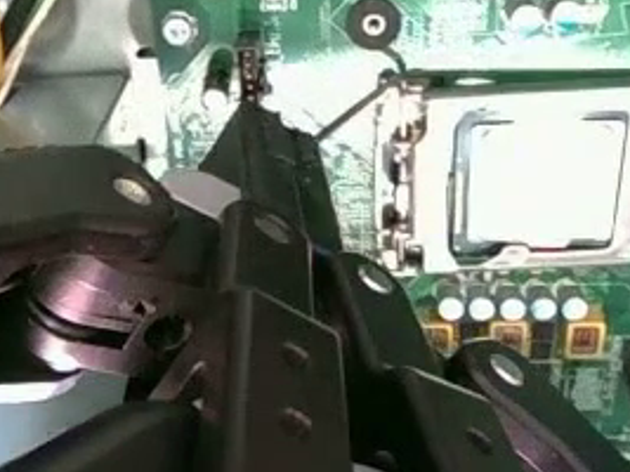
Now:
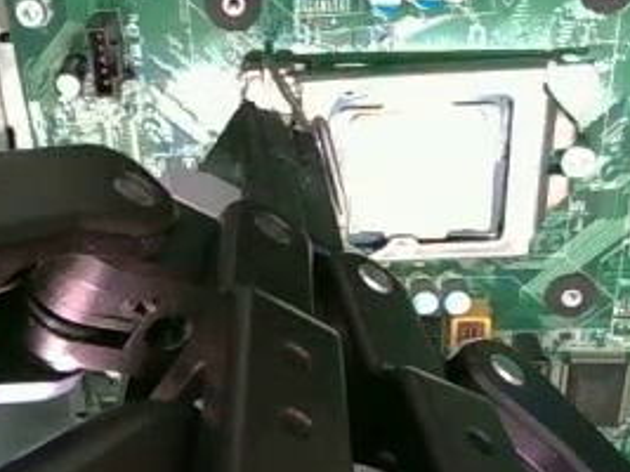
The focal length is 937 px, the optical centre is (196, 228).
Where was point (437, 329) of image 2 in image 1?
[551, 334]
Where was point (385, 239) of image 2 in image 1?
[497, 247]
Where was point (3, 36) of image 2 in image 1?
[143, 52]
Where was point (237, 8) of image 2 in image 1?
[377, 28]
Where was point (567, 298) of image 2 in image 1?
out of view
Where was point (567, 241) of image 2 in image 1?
out of view
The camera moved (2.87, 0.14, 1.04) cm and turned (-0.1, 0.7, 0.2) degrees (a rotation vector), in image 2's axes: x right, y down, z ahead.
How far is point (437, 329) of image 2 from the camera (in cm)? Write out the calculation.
In image 1: (551, 334)
Lens distortion: small
Without the rotation = (551, 334) rotated by (0.1, -0.7, -0.2) degrees = (538, 331)
Shift in x = 538 − 437 = 101 px
Pixels from centre = 538 − 196 = 342 px
Depth = (focal length × move right − pixels from centre × move ahead) ÷ shift = (937 × 2.87 − 342 × 1.04) ÷ 101 = (2689.19 − 355.68) ÷ 101 = 2333.51 ÷ 101 = 23.1 cm
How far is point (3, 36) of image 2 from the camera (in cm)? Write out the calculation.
In image 1: (143, 52)
Lens distortion: small
Without the rotation = (143, 52) rotated by (0.1, -0.7, -0.2) degrees = (131, 50)
Shift in x = 131 − 3 = 128 px
Pixels from centre = 131 − 196 = -65 px
Depth = (focal length × move right − pixels from centre × move ahead) ÷ shift = (937 × 2.87 − (-65) × 1.04) ÷ 128 = (2689.19 − (-67.6)) ÷ 128 = 2756.79 ÷ 128 = 21.5 cm
